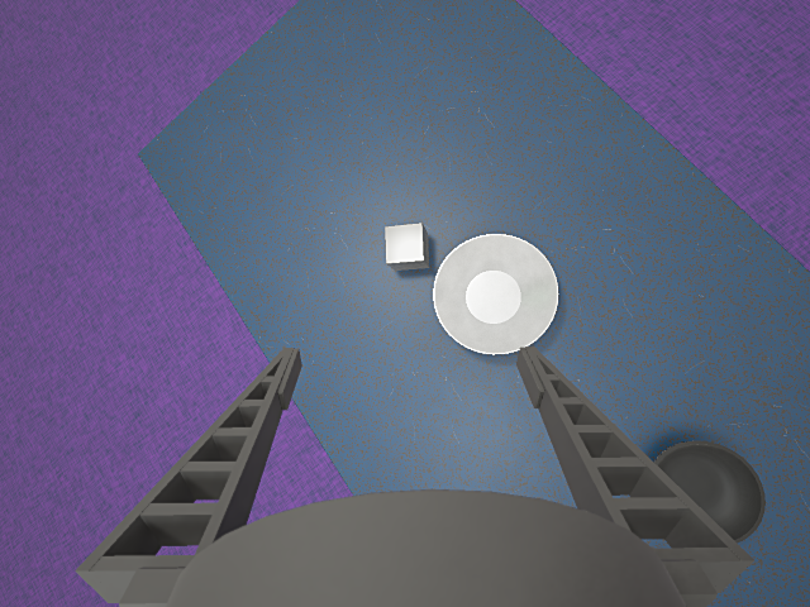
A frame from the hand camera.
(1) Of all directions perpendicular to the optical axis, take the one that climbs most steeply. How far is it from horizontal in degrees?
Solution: about 14 deg
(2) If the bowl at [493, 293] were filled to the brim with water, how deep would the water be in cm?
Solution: about 3.2 cm
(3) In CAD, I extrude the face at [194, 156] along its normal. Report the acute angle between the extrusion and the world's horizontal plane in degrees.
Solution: about 90 deg
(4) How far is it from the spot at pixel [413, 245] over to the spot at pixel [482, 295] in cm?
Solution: about 9.6 cm
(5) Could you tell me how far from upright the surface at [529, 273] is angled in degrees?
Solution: about 46 deg
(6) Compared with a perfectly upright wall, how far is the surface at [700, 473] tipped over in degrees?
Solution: about 90 deg
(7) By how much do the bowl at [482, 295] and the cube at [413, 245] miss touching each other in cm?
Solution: about 1.8 cm
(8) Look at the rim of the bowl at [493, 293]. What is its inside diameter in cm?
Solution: about 12.3 cm
